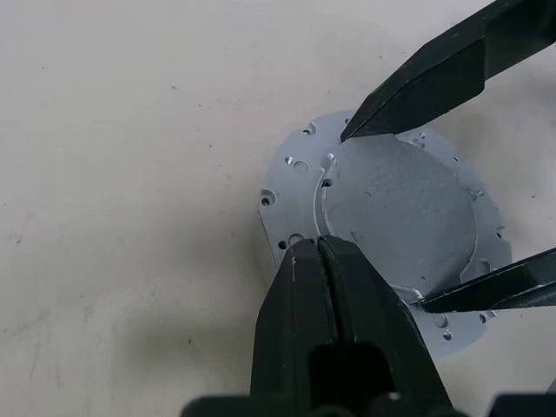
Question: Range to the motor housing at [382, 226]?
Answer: Its depth is about 114mm.

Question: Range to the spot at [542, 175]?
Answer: Its depth is about 194mm.

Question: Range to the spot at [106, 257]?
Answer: Its depth is about 122mm.

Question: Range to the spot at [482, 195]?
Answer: Its depth is about 127mm.

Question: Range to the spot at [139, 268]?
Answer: Its depth is about 123mm.

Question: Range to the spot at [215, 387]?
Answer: Its depth is about 112mm.

